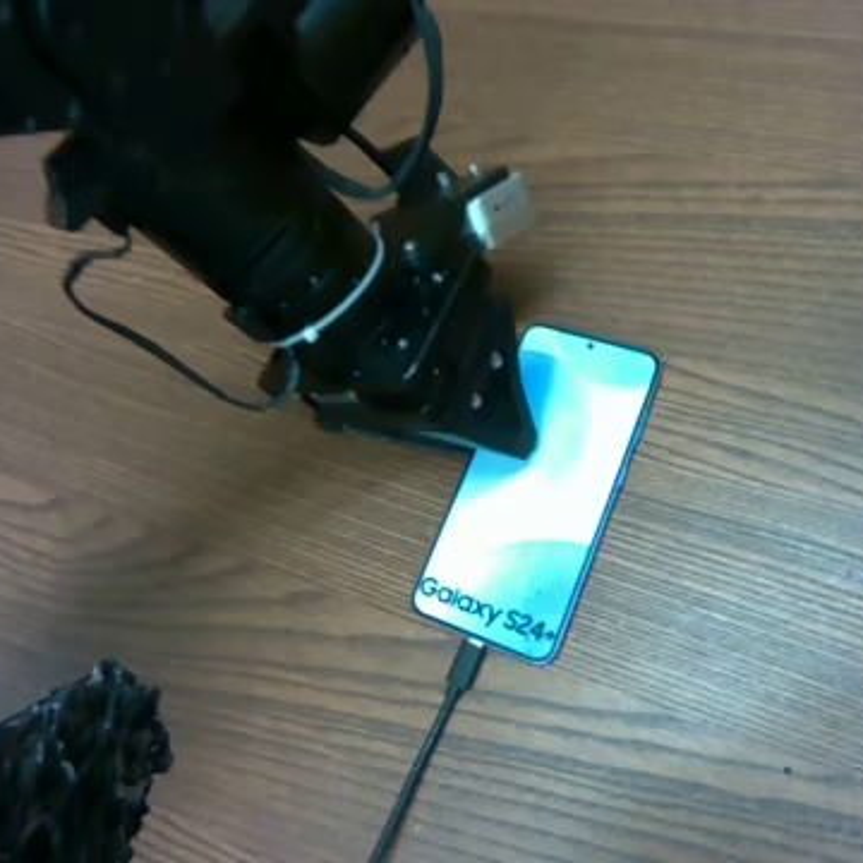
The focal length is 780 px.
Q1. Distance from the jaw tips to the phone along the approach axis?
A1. I'd say 23.7 cm.

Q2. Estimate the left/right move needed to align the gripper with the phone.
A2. It's 1.7 cm to the left.

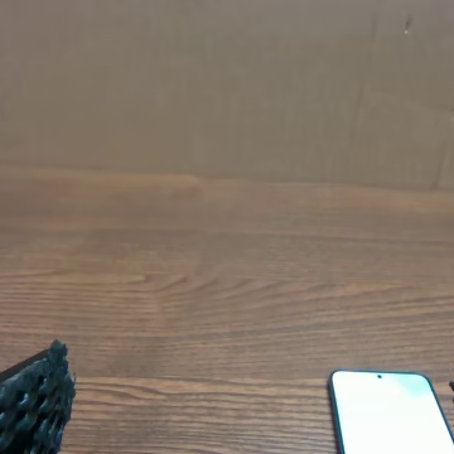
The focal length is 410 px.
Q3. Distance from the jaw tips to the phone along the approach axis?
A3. I'd say 12.3 cm.

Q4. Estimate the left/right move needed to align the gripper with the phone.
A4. It's 8.3 cm to the right.

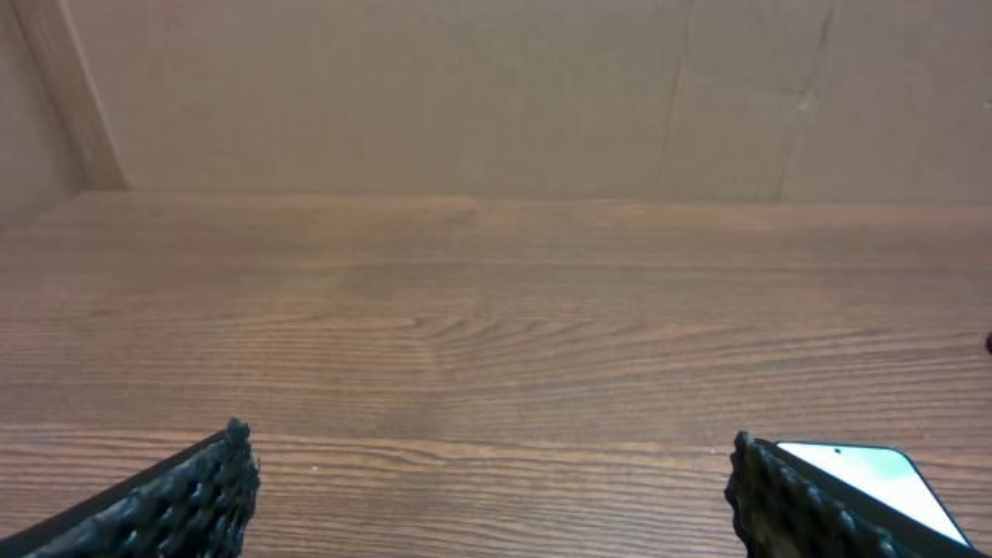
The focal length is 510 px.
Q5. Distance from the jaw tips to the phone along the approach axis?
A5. I'd say 13.0 cm.

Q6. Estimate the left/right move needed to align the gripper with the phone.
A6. It's 20.9 cm to the right.

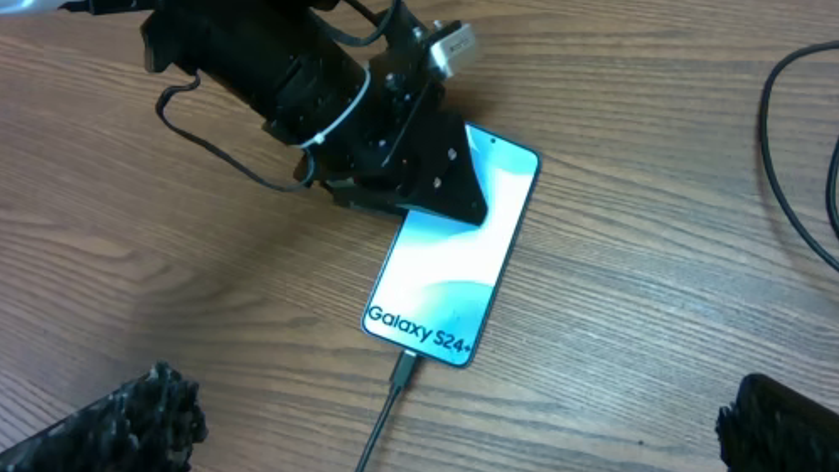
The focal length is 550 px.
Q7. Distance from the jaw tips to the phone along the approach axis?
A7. I'd say 24.3 cm.

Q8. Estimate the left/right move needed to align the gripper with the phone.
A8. It's 2.3 cm to the left.

